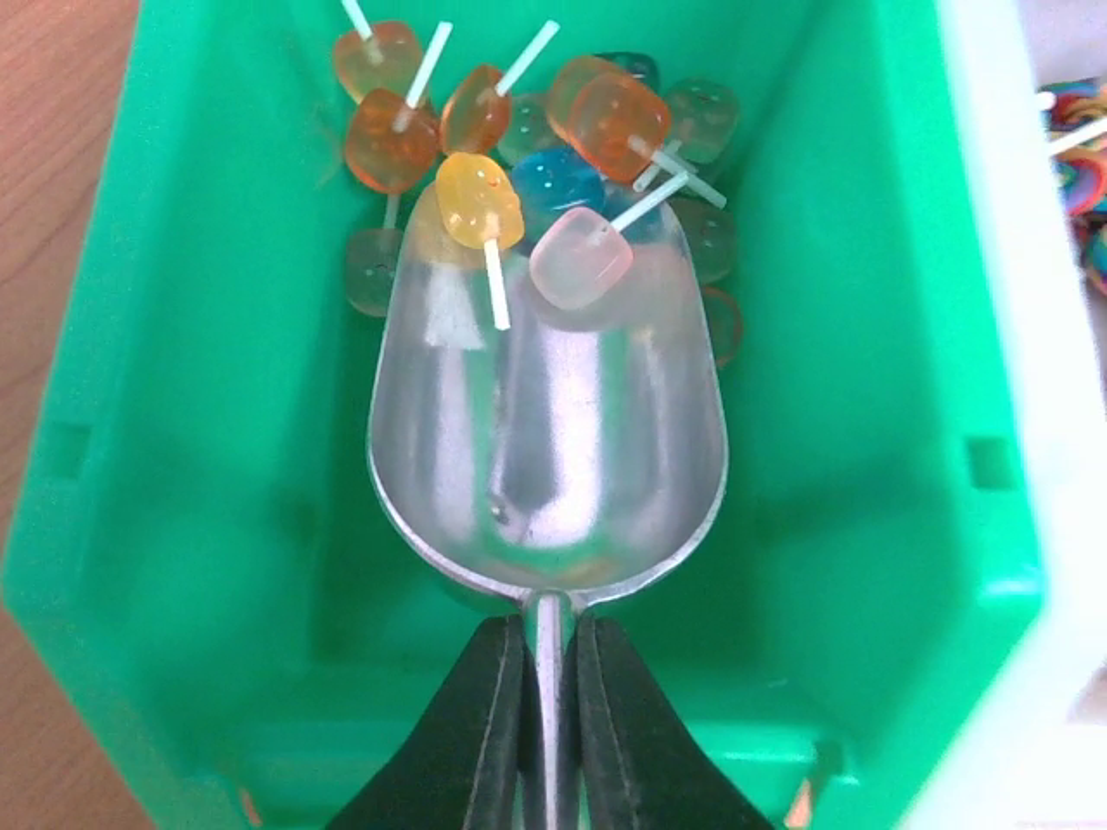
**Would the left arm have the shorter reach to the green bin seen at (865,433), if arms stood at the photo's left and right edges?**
no

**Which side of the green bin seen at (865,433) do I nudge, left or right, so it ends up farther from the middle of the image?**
left

